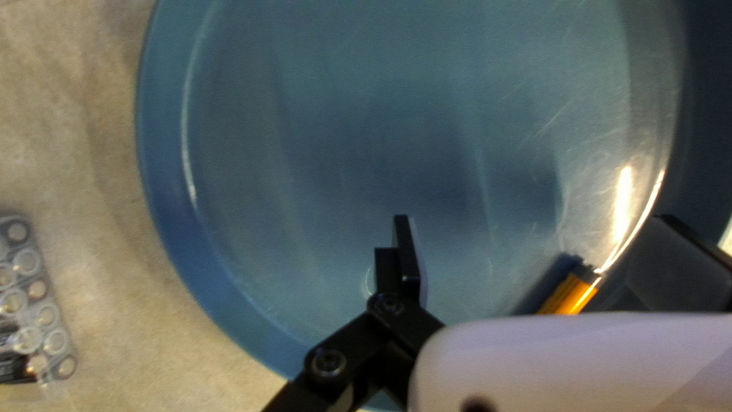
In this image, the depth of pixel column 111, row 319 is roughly 224 mm.
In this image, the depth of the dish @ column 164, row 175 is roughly 180 mm.
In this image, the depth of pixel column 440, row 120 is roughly 180 mm.
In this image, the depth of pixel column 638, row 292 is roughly 149 mm.
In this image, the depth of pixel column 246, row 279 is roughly 205 mm.
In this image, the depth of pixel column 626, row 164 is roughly 179 mm.
